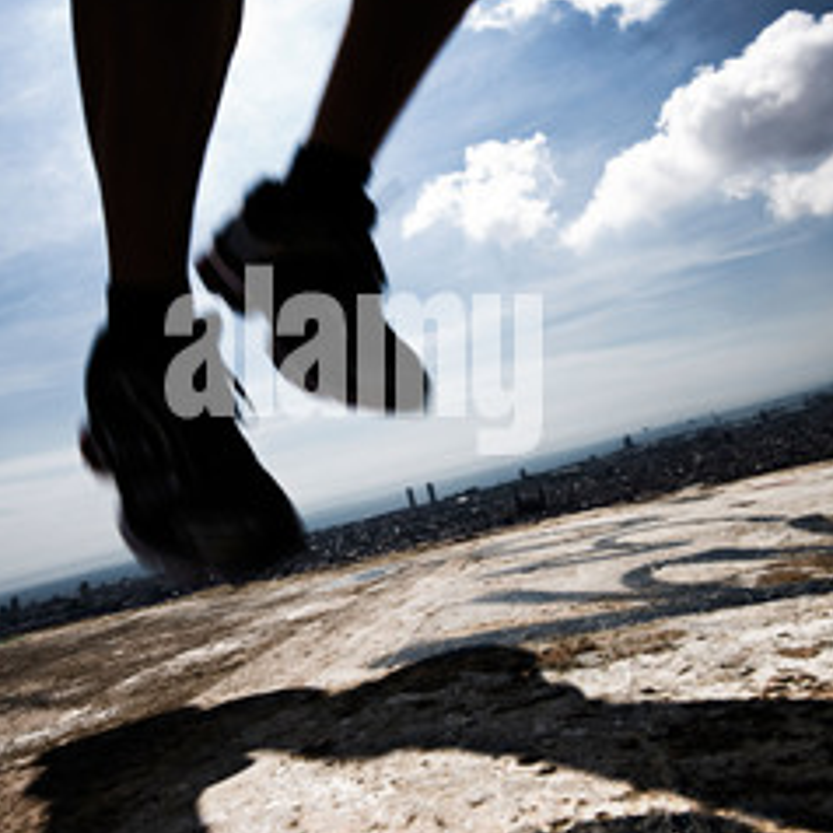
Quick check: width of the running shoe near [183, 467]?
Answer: Around 10.4 centimetres
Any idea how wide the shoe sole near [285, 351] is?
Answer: Around 9.2 centimetres
